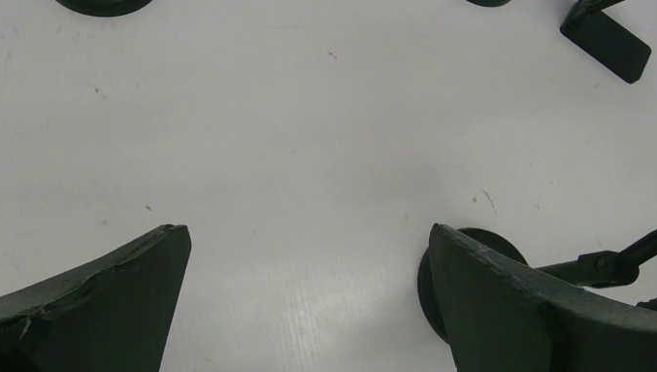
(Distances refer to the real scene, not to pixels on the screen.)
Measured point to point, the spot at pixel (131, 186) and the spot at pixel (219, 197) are 72 millimeters apart.
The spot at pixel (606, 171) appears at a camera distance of 469 millimeters.
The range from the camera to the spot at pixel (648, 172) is 482 millimeters.
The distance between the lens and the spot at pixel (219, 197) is 355 millimeters.
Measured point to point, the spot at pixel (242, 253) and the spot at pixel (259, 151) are 94 millimeters apart.
